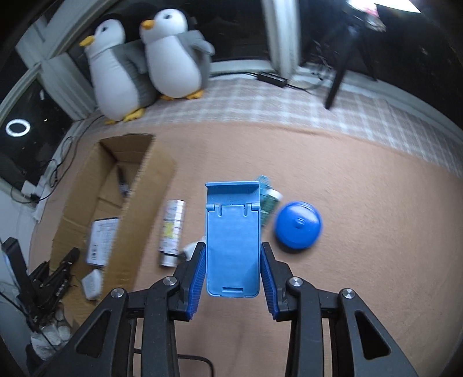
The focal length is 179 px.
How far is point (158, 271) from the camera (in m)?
0.196
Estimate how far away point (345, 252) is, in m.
0.161
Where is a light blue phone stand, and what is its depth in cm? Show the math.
Position in the image: (232, 232)
Opposite edges: (205, 239), (260, 239)
Apparent size = 260 - 205 = 55 px
Actual size ≈ 3.5 cm
Depth = focal length × actual size / apparent size = 179 × 3.5 / 55 = 11.4 cm
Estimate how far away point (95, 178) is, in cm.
25.3
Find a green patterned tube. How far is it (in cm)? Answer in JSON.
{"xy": [268, 203], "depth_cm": 18.7}
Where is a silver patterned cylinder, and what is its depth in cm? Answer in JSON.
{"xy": [171, 229], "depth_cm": 20.3}
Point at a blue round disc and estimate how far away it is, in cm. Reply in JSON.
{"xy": [298, 224], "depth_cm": 17.0}
